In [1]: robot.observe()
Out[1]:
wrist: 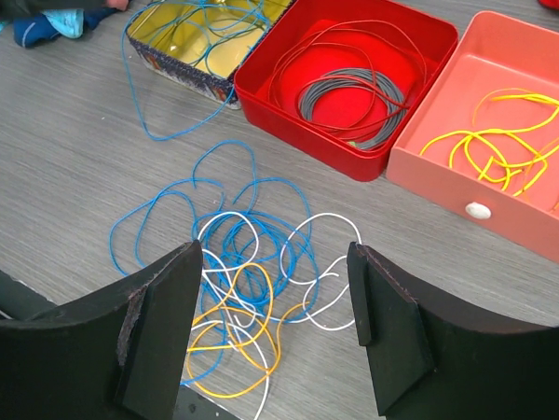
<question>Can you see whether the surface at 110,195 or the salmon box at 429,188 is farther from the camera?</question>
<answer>The surface at 110,195</answer>
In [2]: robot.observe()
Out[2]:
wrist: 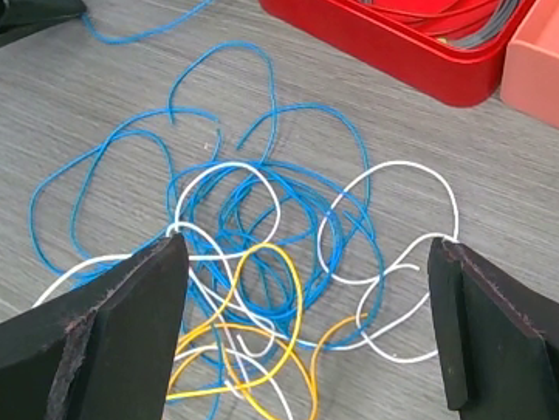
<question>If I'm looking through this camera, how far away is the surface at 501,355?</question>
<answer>0.098 m</answer>
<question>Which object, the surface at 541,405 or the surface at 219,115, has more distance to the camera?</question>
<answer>The surface at 219,115</answer>
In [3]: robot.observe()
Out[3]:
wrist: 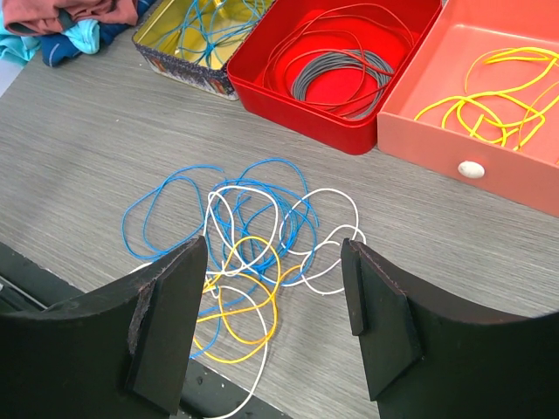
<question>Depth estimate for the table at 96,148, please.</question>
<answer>0.473 m</answer>
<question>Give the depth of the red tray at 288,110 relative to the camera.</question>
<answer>0.368 m</answer>
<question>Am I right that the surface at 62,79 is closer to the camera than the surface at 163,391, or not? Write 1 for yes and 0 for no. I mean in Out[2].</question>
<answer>0</answer>
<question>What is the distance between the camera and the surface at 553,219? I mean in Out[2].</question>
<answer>0.331 m</answer>
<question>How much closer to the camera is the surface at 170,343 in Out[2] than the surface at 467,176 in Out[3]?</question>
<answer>0.169 m</answer>
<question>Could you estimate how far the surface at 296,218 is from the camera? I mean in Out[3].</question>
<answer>0.360 m</answer>
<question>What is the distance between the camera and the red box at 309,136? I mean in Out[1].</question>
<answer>0.373 m</answer>
